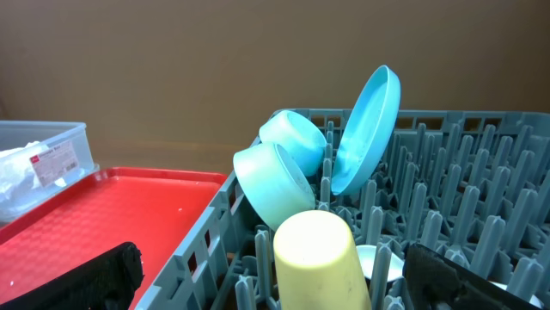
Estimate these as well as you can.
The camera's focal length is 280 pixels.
the depth at pixel column 183, row 38? Answer in cm.
Answer:
58.6 cm.
the depth at pixel column 59, row 86? Answer in cm.
Answer:
72.2 cm.
the depth at pixel column 420, row 97? Answer in cm.
Answer:
53.1 cm.
the depth at pixel column 406, row 197? Answer in cm.
Answer:
37.5 cm.
the depth at pixel column 356, row 173? Answer in cm.
Answer:
31.7 cm.
the depth at pixel column 67, row 128? Answer in cm.
Answer:
55.8 cm.
How far is pixel column 420, row 97 from pixel column 406, row 197? Answer in cm.
Answer:
25.0 cm.
Say how far pixel column 59, row 86 is from pixel column 183, row 38. Answer in cm.
Answer:
39.9 cm.
